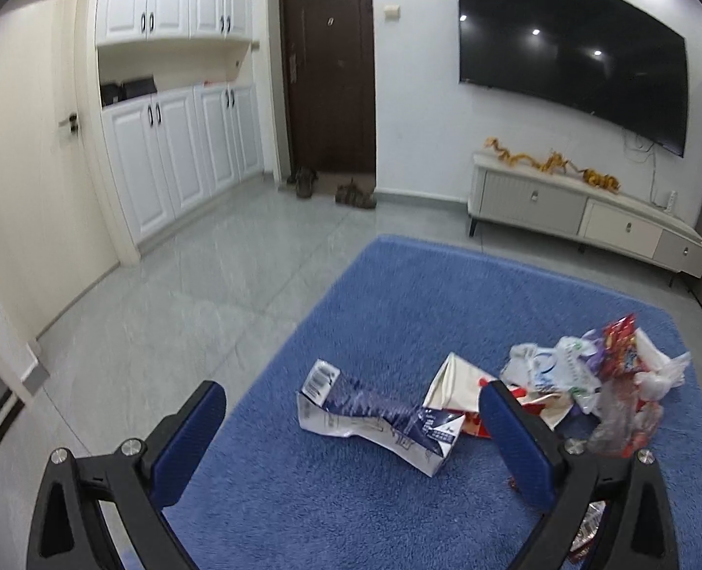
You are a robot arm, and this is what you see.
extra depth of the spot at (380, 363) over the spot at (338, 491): 0.11 m
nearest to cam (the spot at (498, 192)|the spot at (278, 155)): The spot at (498, 192)
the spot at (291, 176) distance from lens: 2.38 m
